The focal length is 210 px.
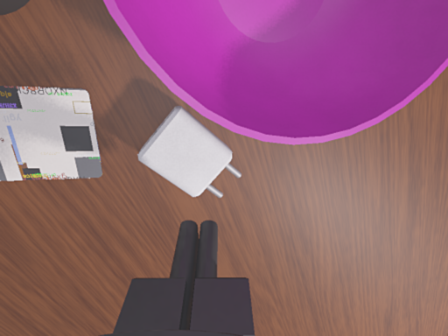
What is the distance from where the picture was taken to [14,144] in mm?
122

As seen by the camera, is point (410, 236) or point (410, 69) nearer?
point (410, 69)

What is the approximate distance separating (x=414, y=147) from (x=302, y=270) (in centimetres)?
14.9

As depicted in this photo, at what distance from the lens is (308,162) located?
0.544 ft

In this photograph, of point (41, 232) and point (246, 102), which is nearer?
point (246, 102)

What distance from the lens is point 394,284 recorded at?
0.25 meters

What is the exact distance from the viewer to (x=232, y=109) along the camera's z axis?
0.321 feet

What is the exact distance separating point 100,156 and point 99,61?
55mm

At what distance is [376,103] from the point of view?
0.10 metres

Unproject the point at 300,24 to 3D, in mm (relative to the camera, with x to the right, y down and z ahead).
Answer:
(45, -85, 126)

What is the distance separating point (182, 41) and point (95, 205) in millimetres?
118

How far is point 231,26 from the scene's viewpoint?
0.12 metres

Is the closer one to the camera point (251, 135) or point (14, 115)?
point (251, 135)

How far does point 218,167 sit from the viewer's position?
0.13 meters

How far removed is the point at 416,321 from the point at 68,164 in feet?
1.48

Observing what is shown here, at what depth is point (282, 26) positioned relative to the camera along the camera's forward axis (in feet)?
0.41

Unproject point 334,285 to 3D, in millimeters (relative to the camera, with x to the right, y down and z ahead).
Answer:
(119, 126, 228)
